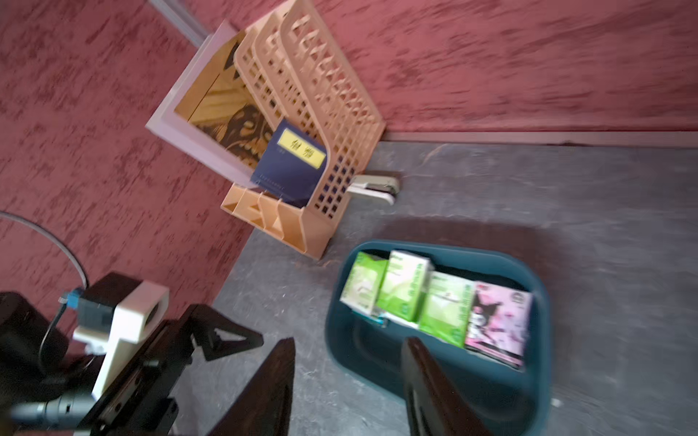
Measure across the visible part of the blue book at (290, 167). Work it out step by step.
Actual size ≈ 12.7 cm
Edges: (276, 195), (307, 135)
Size in pixels = √((307 − 276)² + (195 − 135)²) = 68 px
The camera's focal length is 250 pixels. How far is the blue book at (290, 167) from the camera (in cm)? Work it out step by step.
Depth = focal length × actual size / size in pixels = 250 × 12.7 / 68 = 46.7 cm
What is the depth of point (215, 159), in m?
0.493
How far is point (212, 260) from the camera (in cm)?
69.1
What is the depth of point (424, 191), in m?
0.420
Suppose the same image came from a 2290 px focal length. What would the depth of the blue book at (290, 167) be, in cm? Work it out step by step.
Depth = focal length × actual size / size in pixels = 2290 × 12.7 / 68 = 427.7 cm
